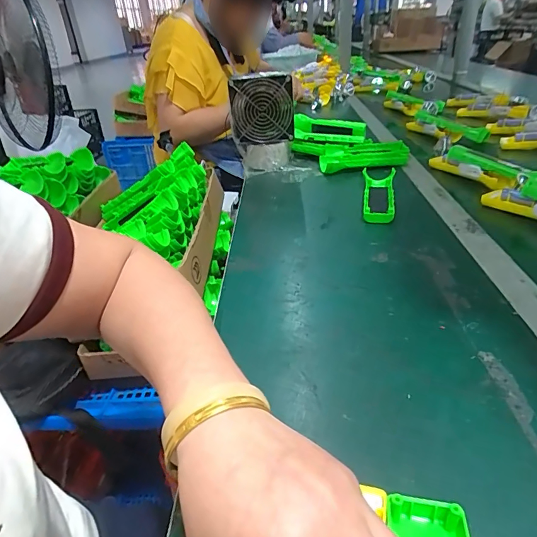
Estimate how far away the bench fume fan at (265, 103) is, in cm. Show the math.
Opposite edges: (262, 72), (262, 144)
True span ≈ 14.0 cm
Span in the image = 144 − 72 = 72 px
Focal length ≈ 400 px
Depth = focal length × true span / span in the image = 400 × 14.0 / 72 = 77.8 cm
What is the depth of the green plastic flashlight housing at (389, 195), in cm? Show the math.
Opposite edges: (366, 168), (366, 222)
True span ≈ 8.5 cm
Span in the image = 222 − 168 = 54 px
Depth = focal length × true span / span in the image = 400 × 8.5 / 54 = 63.0 cm
